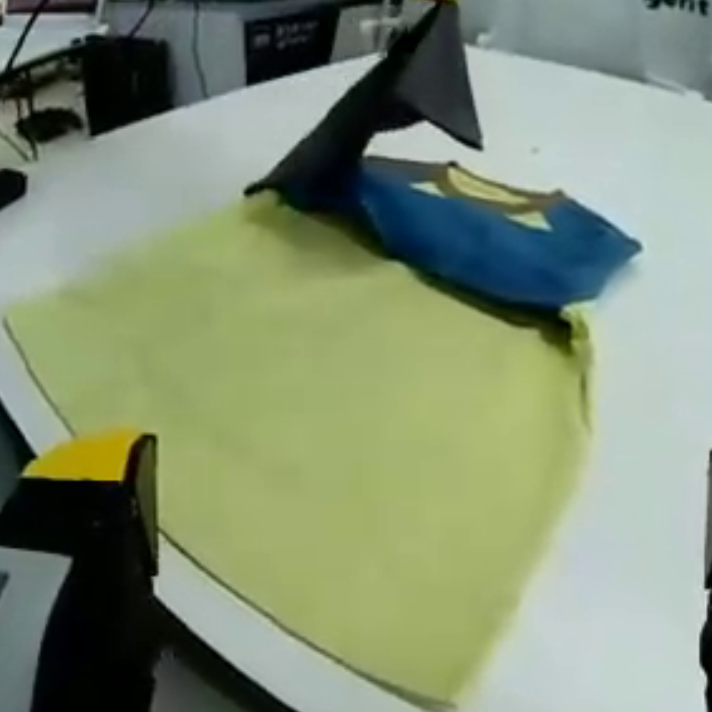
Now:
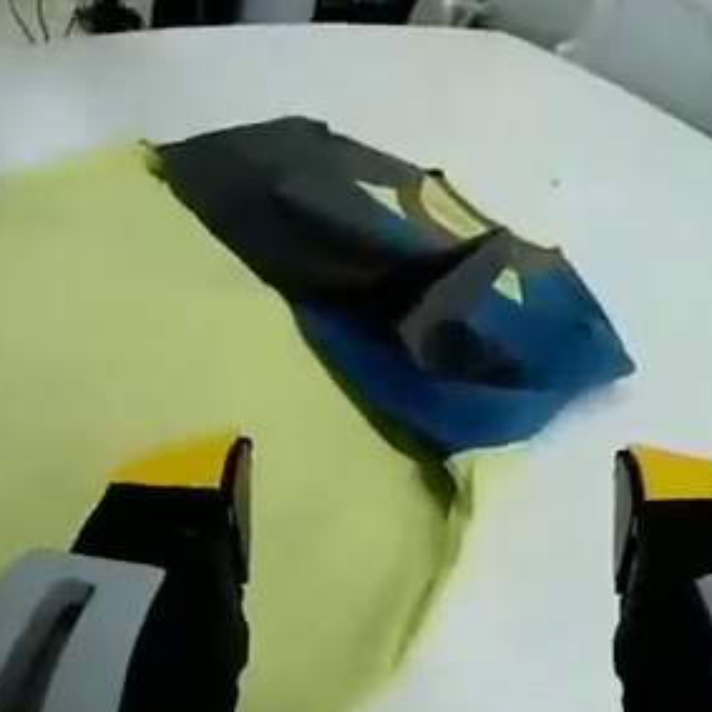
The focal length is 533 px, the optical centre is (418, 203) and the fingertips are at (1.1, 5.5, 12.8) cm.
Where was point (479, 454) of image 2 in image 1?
[574, 306]
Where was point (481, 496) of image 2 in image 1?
[588, 326]
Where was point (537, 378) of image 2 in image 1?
[585, 263]
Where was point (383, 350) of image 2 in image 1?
[482, 276]
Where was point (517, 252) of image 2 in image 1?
[534, 201]
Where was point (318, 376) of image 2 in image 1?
[448, 303]
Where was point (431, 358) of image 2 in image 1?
[513, 271]
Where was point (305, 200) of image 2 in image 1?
[381, 203]
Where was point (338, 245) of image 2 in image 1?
[418, 224]
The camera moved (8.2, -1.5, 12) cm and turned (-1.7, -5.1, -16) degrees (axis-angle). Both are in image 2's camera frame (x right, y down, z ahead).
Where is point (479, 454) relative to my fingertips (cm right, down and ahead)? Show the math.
In image 1: (574, 306)
Lens distortion: too large to triangulate
Depth ≈ 20.0 cm
Right of the camera ≈ 2.5 cm
Down from the camera ≈ 10.3 cm
From the fingertips = (right, down, depth) - fingertips = (2.5, 10.3, 20.0) - (1.1, 5.5, 12.8) = (1.4, 4.8, 7.2) cm
Is that point where the fingertips would close? no
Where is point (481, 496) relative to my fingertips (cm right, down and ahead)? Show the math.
In image 1: (588, 326)
Lens distortion: too large to triangulate
Depth ≈ 17.9 cm
Right of the camera ≈ 2.4 cm
Down from the camera ≈ 11.1 cm
From the fingertips = (right, down, depth) - fingertips = (2.4, 11.1, 17.9) - (1.1, 5.5, 12.8) = (1.3, 5.6, 5.1) cm
Is that point where the fingertips would close? no
